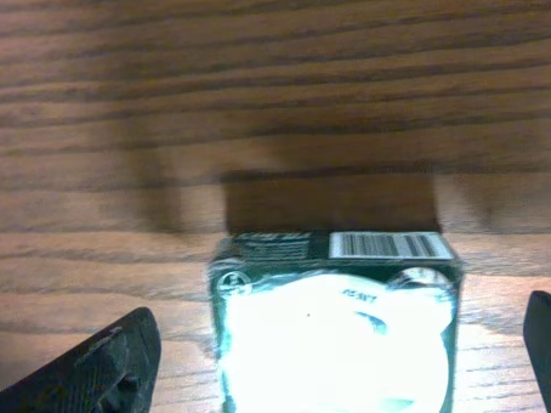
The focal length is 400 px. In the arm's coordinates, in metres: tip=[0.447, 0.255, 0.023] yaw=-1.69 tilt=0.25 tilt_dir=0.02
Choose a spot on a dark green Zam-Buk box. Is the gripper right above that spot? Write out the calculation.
Dark green Zam-Buk box: at (338, 301)
Spot straight below the gripper: (331, 337)
Gap right in the picture ≈ 0.001 m
Gap up in the picture ≈ 0.010 m
Picture right, in the arm's axes = (cos(yaw), sin(yaw)) = (cos(-1.69), sin(-1.69)) = (-0.119, -0.993)
Picture up, in the arm's axes = (-sin(yaw), cos(yaw)) = (0.993, -0.119)
Move = gap right · picture right + gap up · picture up = 0.001 · (-0.119, -0.993) + 0.010 · (0.993, -0.119) = (0.010, -0.002) m
New position = tip + move = (0.447, 0.255) + (0.010, -0.002) = (0.457, 0.253) m
Length of the move = √(0.010² + (-0.002)²) = 0.010 m
Lined up (within 0.02 m)? 0.010 < 0.02, so yes
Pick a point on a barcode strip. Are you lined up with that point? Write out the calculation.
Barcode strip: at (353, 244)
Spot straight below the gripper: (331, 337)
Gap right in the picture ≈ 0.005 m
Gap up in the picture ≈ 0.020 m
Picture right, in the arm's axes = (cos(yaw), sin(yaw)) = (cos(-1.69), sin(-1.69)) = (-0.119, -0.993)
Picture up, in the arm's axes = (-sin(yaw), cos(yaw)) = (0.993, -0.119)
Move = gap right · picture right + gap up · picture up = 0.005 · (-0.119, -0.993) + 0.020 · (0.993, -0.119) = (0.019, -0.007) m
New position = tip + move = (0.447, 0.255) + (0.019, -0.007) = (0.466, 0.248) m
Length of the move = √(0.019² + (-0.007)²) = 0.02025 m
Lined up (within 0.02 m)? 0.02025 ≥ 0.02, so no
